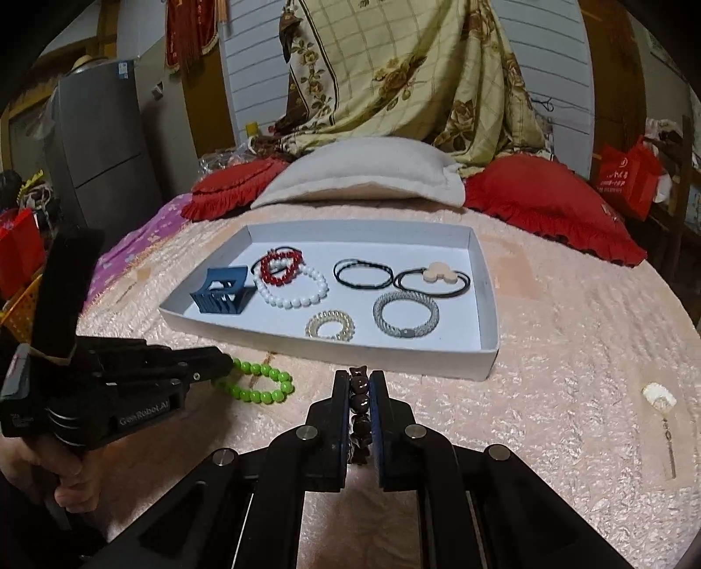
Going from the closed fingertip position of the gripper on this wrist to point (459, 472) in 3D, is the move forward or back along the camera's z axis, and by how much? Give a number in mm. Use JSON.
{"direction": "back", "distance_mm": 73}

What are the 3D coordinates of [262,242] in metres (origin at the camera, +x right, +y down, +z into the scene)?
(-0.144, -0.108, 0.403)

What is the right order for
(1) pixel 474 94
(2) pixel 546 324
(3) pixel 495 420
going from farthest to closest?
(1) pixel 474 94 → (2) pixel 546 324 → (3) pixel 495 420

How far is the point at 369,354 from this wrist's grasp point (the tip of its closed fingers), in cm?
6.1

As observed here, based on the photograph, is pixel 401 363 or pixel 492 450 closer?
pixel 492 450

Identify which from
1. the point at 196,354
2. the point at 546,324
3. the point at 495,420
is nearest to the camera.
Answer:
the point at 495,420

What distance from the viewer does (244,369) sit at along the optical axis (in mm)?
209

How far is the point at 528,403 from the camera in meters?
0.158

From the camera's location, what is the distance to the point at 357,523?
0.118 m

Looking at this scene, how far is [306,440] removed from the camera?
7.2 centimetres

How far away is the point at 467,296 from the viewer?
0.255m

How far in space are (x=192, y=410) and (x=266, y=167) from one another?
1.911 ft

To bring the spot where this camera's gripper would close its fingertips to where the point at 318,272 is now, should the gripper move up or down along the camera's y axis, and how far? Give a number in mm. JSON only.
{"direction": "up", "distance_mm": 79}

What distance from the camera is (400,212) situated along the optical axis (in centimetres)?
43.3

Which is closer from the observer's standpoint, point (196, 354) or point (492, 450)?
point (492, 450)

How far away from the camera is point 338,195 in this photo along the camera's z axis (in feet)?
1.566

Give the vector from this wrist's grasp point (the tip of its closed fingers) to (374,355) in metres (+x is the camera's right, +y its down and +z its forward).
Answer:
(0.014, -0.005, 0.060)

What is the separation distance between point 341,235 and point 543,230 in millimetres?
322

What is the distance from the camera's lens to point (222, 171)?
623 millimetres

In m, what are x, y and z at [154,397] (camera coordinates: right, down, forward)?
(-0.101, 0.044, 0.106)

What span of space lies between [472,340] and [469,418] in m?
0.073

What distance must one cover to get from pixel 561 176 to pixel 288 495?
0.589 meters

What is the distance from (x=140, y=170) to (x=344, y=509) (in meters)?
1.753

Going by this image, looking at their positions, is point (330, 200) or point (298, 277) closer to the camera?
point (298, 277)

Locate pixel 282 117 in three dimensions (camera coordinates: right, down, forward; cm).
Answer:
(-29.4, -80.9, 88.9)

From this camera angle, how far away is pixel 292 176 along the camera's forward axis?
0.496 m

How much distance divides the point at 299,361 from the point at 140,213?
5.207ft
